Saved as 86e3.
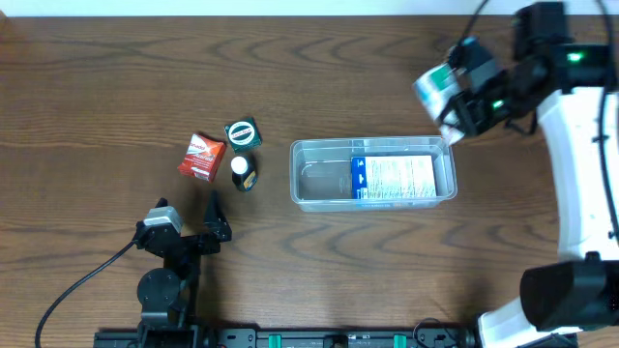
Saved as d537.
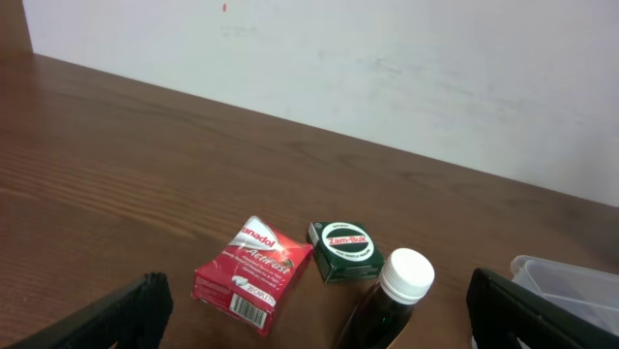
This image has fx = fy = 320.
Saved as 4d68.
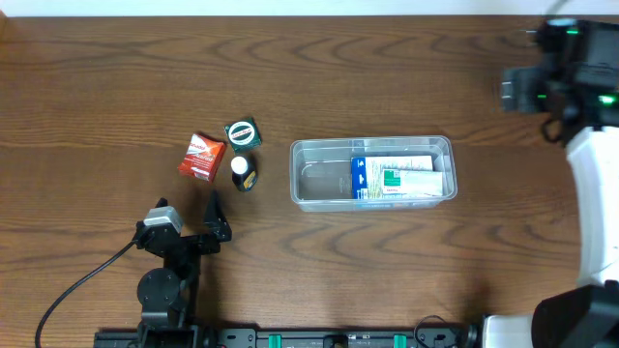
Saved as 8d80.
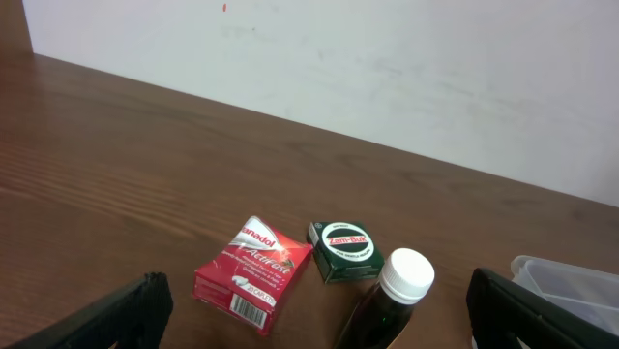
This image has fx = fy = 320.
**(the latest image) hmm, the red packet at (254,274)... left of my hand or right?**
Left, no doubt.

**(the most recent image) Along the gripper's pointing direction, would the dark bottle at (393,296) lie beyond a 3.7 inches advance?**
no

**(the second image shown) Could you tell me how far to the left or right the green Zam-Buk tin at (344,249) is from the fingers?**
My estimate is 1.4 inches right.

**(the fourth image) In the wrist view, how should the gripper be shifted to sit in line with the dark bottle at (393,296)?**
Move 2.0 inches right and 3.2 inches down to align with the dark bottle at (393,296).

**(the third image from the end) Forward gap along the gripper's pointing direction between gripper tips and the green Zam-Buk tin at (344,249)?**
Around 7.4 inches forward.

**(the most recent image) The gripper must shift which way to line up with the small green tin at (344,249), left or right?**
Right.

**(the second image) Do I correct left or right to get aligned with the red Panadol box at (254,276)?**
Going by the photo, left.

